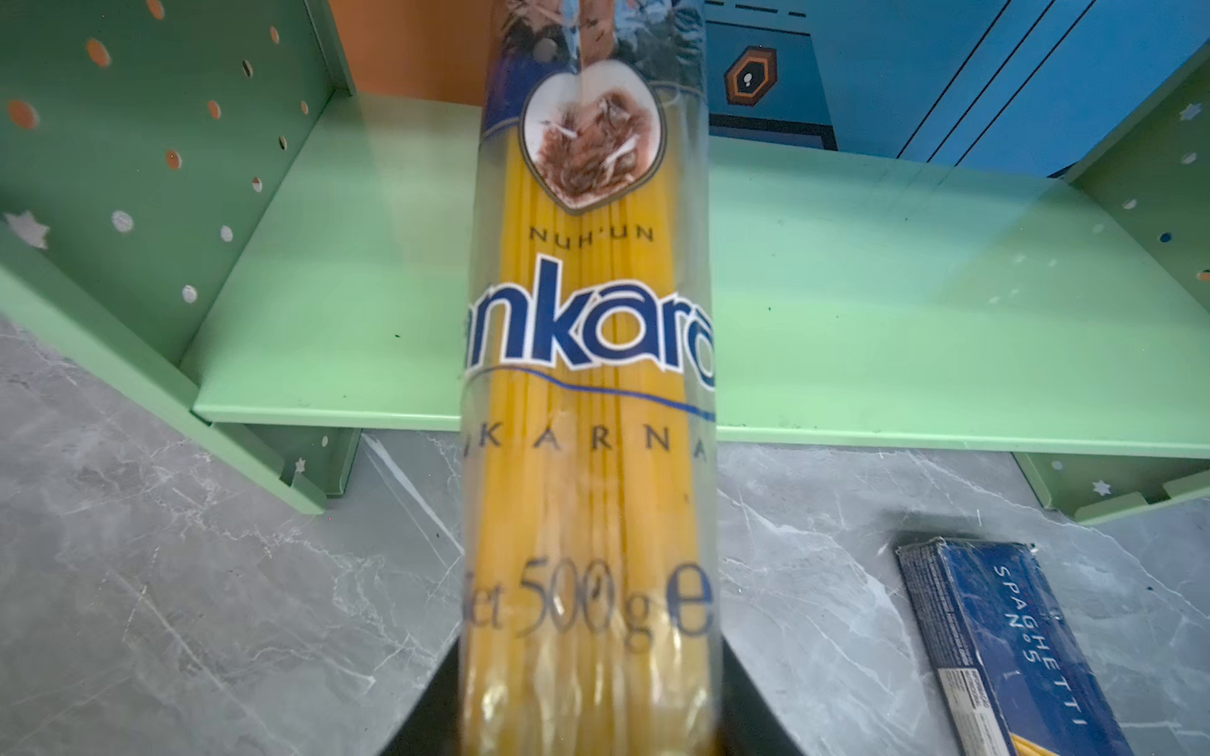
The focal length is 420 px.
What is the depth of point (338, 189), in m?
0.204
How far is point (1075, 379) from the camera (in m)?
0.199
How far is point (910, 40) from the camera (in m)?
0.354
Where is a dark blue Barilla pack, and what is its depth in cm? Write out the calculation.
Location: (1018, 683)
Edges: (939, 679), (1070, 631)
Size in pixels = √((1070 - 939)² + (679 - 631)²) = 140 px
Physical size ≈ 7.6 cm
Depth = focal length · physical size / size in pixels = 420 · 7.6 / 140 = 22.8 cm
